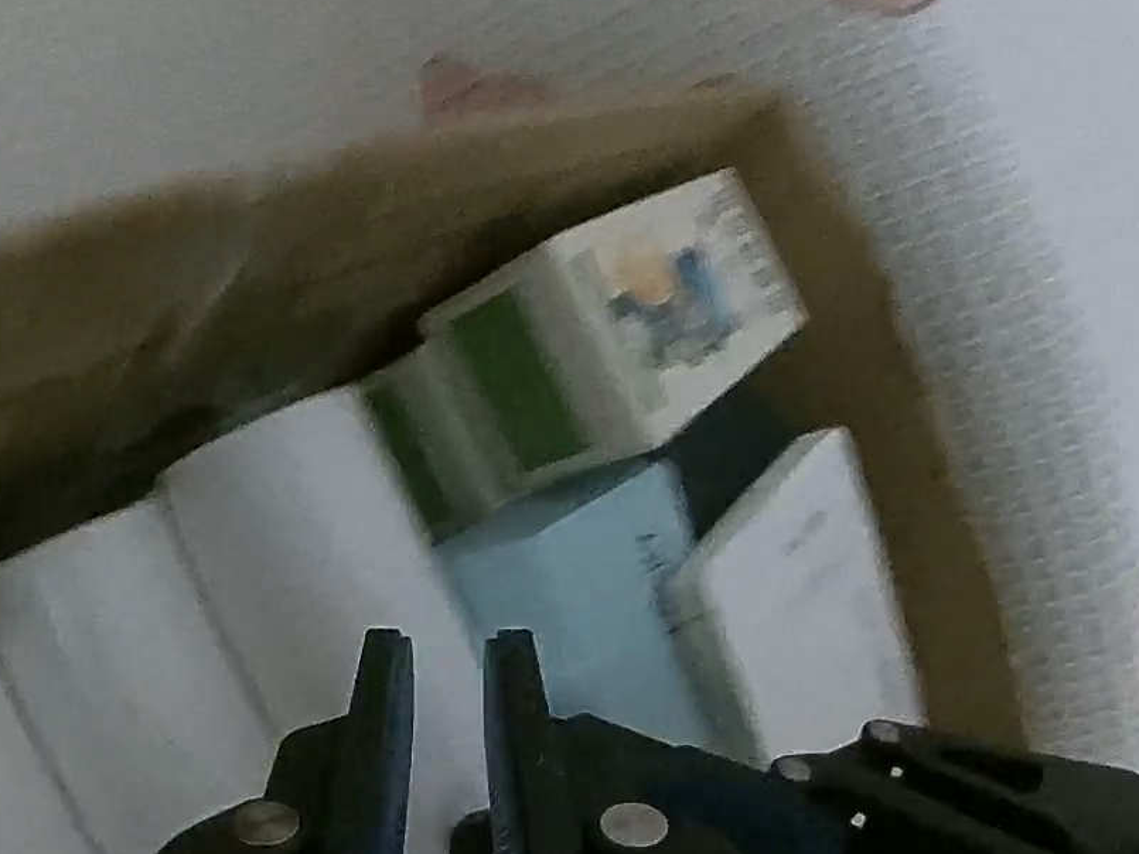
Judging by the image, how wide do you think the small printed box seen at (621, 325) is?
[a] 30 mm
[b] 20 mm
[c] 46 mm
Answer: c
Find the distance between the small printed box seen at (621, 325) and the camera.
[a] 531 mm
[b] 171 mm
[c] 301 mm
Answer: b
